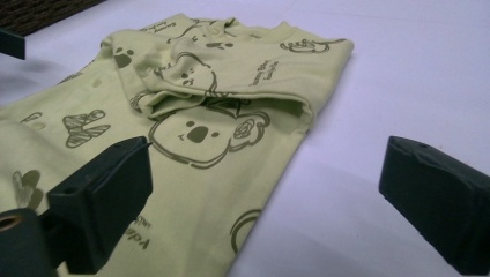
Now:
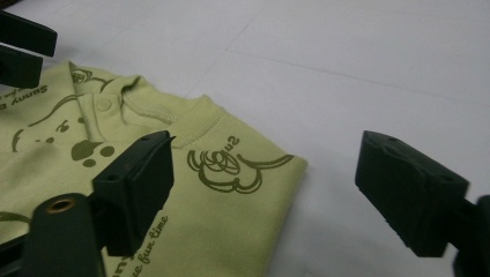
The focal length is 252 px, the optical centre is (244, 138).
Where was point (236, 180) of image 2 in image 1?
[313, 49]
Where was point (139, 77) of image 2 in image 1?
[234, 19]
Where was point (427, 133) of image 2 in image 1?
[426, 38]
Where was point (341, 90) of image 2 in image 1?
[369, 24]
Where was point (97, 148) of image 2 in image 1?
[222, 44]
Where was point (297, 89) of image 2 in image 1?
[339, 24]
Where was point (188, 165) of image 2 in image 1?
[282, 47]
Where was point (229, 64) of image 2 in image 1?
[290, 15]
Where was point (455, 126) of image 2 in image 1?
[445, 35]
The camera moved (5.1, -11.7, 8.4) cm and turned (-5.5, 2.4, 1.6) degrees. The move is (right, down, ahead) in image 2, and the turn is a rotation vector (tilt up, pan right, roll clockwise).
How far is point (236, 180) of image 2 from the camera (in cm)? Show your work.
Same point in image 1: (313, 49)
Lens distortion: small
With the camera's turn undone = (313, 49) rotated by (5.5, -2.4, -1.6) degrees = (301, 20)
Parallax in y = 20 - 180 = -160 px
Pixels from centre = 20 - 138 = -118 px
Depth = (focal length * move down - pixels from centre * move ahead) / parallax = (252 * (-11.7) - (-118) * 8.4) / (-160) = (-2948.4 - (-991.2)) / (-160) = -1957.2 / (-160) = 12.2 cm
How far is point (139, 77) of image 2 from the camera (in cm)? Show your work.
Same point in image 1: (234, 19)
Lens distortion: small
With the camera's turn undone = (234, 19) rotated by (5.5, -2.4, -1.6) degrees = (219, -12)
Parallax in y = -12 - 77 = -89 px
Pixels from centre = -12 - 138 = -150 px
Depth = (focal length * move down - pixels from centre * move ahead) / parallax = (252 * (-11.7) - (-150) * 8.4) / (-89) = (-2948.4 - (-1260)) / (-89) = -1688.4 / (-89) = 19.0 cm
